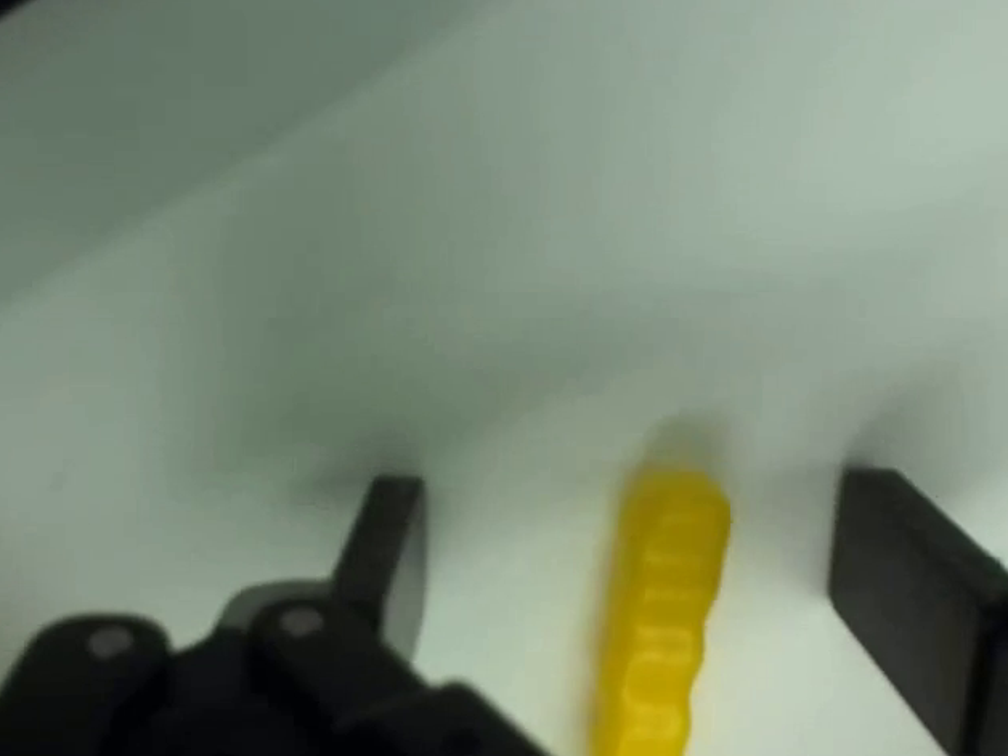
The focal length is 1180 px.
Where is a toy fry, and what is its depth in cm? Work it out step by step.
Pixel: (662, 623)
Edge pixels: (602, 624), (704, 643)
Apparent span = sqrt((704 - 602)**2 + (643 - 624)**2) = 104 px
Physical span ~ 1.4 cm
Distance = focal length * physical span / apparent span = 1180 * 1.4 / 104 = 15.9 cm
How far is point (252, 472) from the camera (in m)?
0.162
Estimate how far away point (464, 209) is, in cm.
15.3
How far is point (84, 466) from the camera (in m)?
0.161
